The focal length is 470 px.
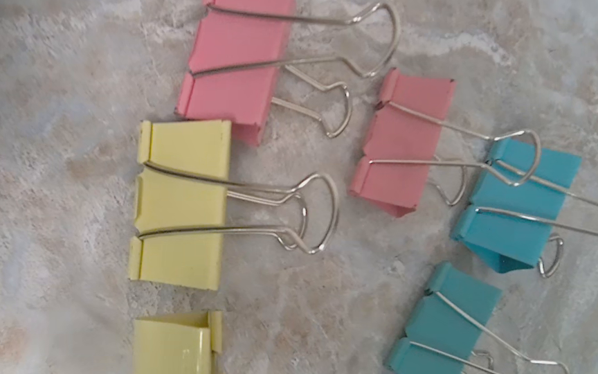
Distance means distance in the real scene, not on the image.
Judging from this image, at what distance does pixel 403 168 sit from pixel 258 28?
0.253ft

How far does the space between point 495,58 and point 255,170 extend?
0.134 m

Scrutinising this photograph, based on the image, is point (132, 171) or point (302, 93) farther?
point (302, 93)

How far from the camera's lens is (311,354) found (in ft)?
0.617

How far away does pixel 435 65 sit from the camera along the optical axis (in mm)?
228

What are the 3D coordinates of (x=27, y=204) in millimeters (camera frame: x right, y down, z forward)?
(-88, 5, 137)

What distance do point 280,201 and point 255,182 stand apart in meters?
0.012

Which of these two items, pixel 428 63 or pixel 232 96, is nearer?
pixel 232 96

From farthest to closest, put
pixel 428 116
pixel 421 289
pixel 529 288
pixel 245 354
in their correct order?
pixel 529 288 > pixel 421 289 > pixel 428 116 > pixel 245 354

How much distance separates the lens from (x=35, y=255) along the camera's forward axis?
137mm

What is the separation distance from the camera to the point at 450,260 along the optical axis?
22.8 cm

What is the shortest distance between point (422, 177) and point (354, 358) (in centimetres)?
7.4

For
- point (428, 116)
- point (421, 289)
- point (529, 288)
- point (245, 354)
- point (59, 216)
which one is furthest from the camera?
point (529, 288)

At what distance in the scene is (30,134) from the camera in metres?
0.139

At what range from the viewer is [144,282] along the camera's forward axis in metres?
0.155

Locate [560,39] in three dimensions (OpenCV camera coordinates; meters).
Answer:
(0.123, -0.065, 0.269)

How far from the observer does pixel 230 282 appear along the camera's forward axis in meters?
0.171

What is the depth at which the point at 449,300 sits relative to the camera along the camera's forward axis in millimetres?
211

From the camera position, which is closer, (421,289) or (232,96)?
(232,96)

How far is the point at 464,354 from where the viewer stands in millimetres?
203

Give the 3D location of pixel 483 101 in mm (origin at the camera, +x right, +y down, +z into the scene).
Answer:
(81, -35, 242)

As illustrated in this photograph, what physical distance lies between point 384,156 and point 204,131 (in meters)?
0.081
